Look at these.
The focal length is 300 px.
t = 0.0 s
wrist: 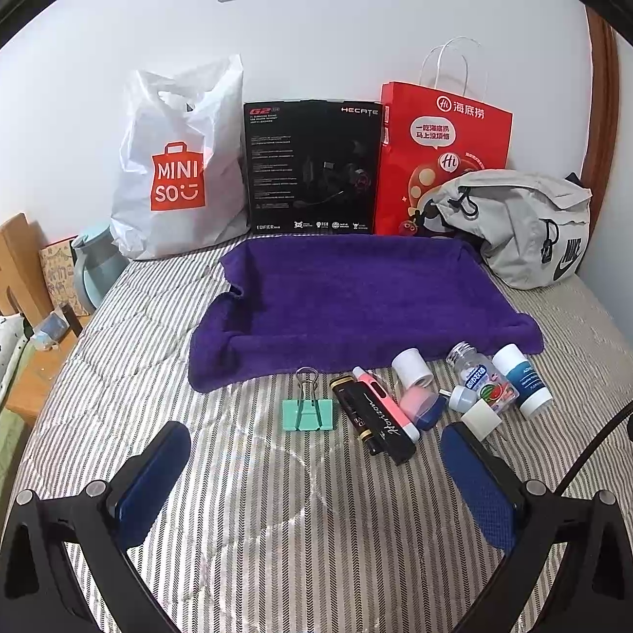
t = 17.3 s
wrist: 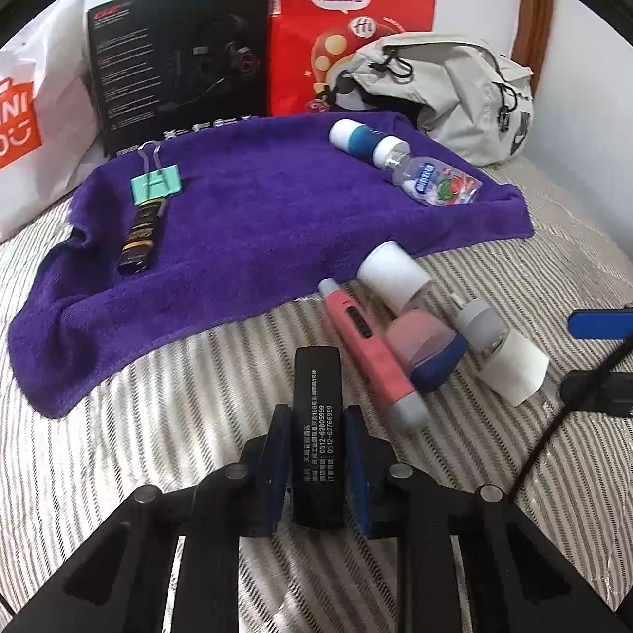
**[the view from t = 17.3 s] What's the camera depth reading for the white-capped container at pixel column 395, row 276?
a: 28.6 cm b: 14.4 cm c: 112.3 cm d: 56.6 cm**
b

